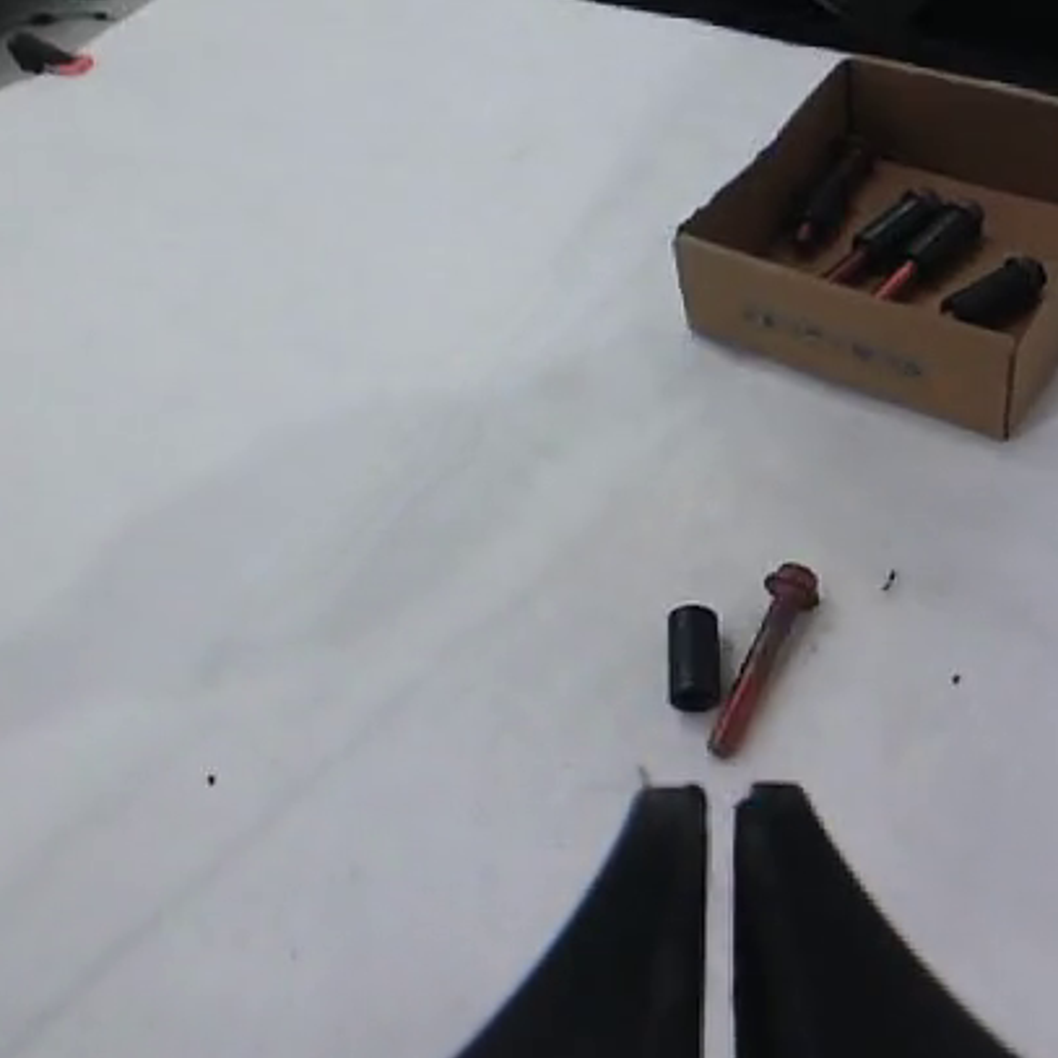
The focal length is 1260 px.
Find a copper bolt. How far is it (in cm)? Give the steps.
Pixel: (794, 591)
Edges: (735, 752), (800, 566)
Apparent span = sqrt((800 - 735)^2 + (752 - 566)^2) = 197 px
True span: about 6.9 cm
Depth = focal length * true span / apparent span = 1260 * 6.9 / 197 = 44.1 cm
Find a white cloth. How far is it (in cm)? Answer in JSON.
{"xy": [310, 451], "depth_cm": 52.3}
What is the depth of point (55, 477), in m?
0.530
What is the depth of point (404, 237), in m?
0.607
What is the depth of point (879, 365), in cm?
49.5
